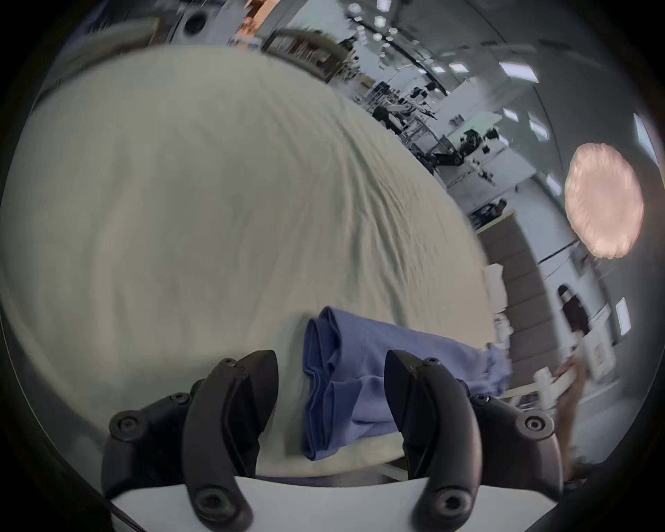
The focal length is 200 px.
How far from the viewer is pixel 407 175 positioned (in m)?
0.521

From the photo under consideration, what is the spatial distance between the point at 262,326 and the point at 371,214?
0.690 ft

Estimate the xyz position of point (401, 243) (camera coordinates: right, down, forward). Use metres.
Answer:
(0.105, -0.035, 0.289)

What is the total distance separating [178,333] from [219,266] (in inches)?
2.03

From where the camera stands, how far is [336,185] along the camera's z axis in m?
0.247

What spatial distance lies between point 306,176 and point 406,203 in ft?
0.852

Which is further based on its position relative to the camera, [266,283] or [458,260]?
[458,260]

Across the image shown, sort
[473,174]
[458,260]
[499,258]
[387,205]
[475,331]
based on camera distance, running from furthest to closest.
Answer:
[473,174]
[499,258]
[458,260]
[475,331]
[387,205]

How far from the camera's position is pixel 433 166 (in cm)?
232.5

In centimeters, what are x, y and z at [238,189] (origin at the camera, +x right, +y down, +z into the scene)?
(-8.3, -6.8, 15.2)

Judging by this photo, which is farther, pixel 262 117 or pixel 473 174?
pixel 473 174

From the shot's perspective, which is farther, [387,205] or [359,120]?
[359,120]

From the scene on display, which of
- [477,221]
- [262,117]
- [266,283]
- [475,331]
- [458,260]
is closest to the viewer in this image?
[266,283]

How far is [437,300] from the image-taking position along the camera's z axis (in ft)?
0.989

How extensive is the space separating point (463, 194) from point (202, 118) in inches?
147.25

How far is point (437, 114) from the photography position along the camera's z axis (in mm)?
3955

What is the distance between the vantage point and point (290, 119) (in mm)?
267

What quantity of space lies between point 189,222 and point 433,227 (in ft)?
1.631

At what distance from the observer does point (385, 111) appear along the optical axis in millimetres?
2946

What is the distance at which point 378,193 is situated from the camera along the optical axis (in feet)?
1.031

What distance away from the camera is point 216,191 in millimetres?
138

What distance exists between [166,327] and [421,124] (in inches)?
182.99

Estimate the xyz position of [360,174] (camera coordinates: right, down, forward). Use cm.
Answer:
(4.7, -15.5, 30.7)
